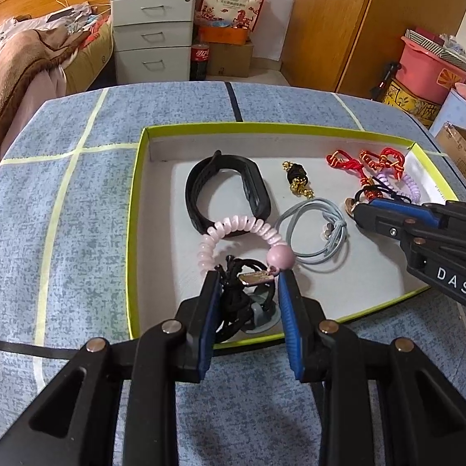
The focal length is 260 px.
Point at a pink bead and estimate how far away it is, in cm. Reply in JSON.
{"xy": [281, 257], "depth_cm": 13.5}
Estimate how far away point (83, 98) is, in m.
0.240
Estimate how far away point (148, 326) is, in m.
0.118
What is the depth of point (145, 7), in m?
0.769
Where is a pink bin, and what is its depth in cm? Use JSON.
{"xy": [428, 76], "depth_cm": 70.0}
